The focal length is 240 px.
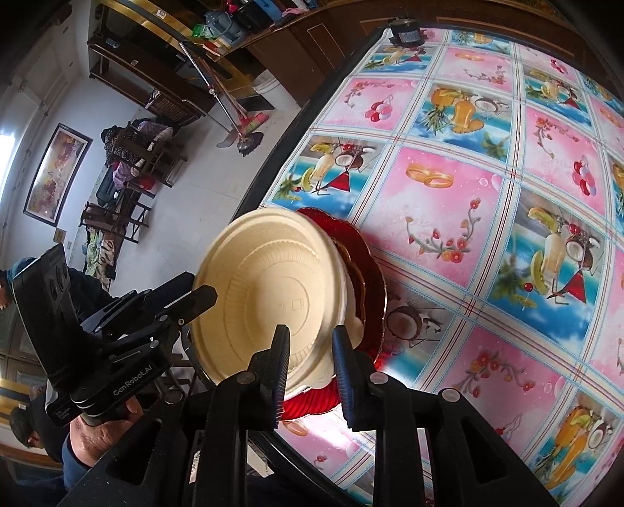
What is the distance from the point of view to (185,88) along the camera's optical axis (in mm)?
2348

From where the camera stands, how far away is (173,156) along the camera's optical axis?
2504 millimetres

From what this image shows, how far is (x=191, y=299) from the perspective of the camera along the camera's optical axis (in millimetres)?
165

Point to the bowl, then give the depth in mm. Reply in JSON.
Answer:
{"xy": [269, 288], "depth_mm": 210}

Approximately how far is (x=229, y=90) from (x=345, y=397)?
2470mm

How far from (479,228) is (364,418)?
201 millimetres

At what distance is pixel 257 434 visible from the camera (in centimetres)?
23.8

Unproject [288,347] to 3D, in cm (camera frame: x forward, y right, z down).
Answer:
(11.1, -1.0, 3.8)

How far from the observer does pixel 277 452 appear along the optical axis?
21.7cm

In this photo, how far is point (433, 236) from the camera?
0.203 m

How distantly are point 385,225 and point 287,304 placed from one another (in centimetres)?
12.5

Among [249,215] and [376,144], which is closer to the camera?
[249,215]

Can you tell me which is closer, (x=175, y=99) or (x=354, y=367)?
(x=354, y=367)

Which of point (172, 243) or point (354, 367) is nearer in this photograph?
point (354, 367)

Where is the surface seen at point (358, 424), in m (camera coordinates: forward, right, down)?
(0.066, 0.017, 0.051)

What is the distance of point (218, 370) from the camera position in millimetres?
171

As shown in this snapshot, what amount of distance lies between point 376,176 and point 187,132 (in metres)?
3.859

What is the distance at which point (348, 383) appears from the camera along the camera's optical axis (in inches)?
3.09
